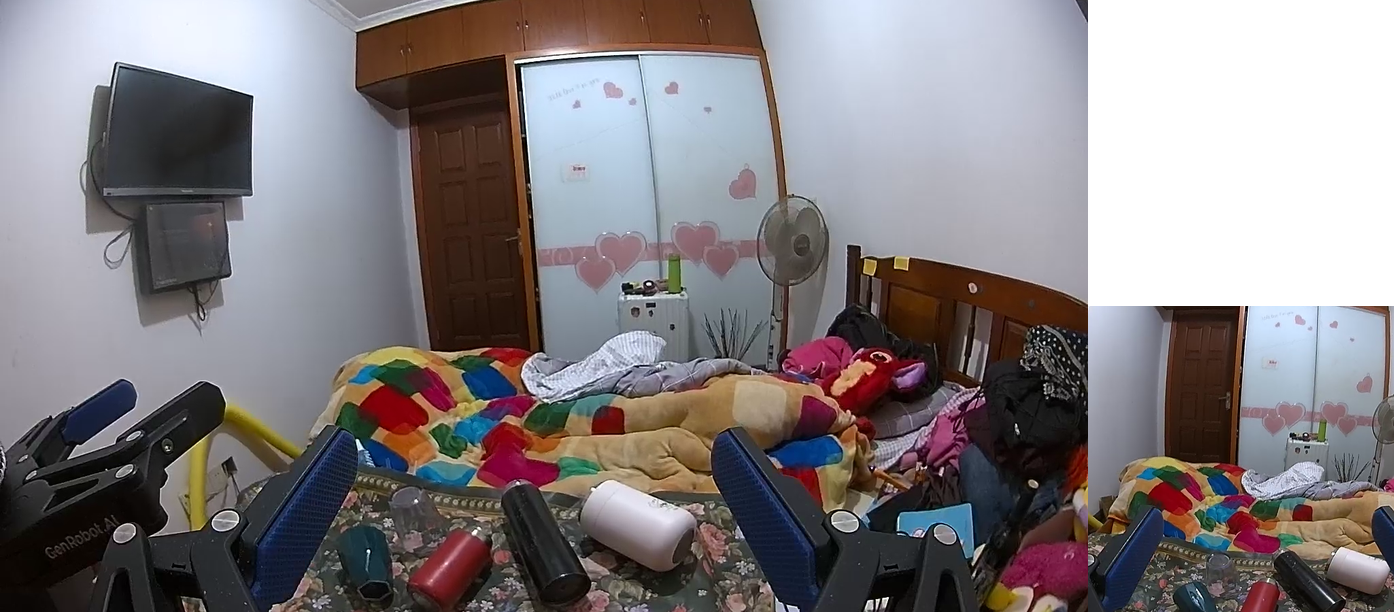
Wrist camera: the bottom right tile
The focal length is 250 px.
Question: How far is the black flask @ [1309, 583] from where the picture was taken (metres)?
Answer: 0.439

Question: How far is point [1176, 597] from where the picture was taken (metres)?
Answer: 0.407

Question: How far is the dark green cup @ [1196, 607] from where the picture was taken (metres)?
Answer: 0.383

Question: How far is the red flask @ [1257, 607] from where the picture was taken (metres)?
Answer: 0.387

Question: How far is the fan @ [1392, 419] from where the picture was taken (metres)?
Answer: 1.714

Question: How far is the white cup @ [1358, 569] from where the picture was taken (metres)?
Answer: 0.445

